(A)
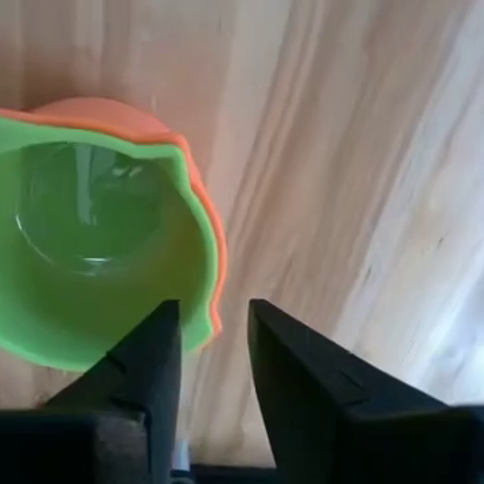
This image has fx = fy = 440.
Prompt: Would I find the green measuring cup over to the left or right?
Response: left

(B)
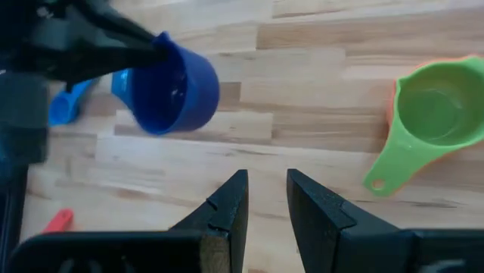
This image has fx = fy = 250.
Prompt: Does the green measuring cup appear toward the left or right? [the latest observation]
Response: right

